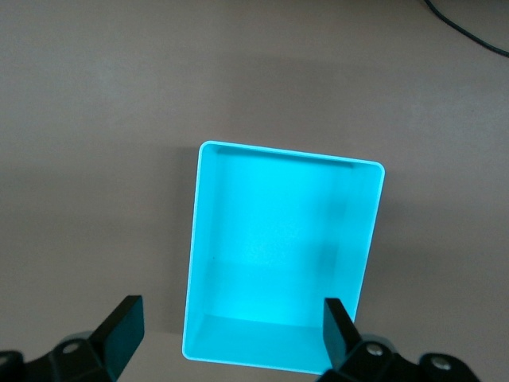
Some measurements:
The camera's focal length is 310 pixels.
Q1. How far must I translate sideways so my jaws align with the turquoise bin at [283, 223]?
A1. 5.7 cm right

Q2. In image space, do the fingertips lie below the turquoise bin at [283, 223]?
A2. yes

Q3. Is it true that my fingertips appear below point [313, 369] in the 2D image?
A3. no

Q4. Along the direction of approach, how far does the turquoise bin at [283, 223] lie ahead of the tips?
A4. 33.2 cm

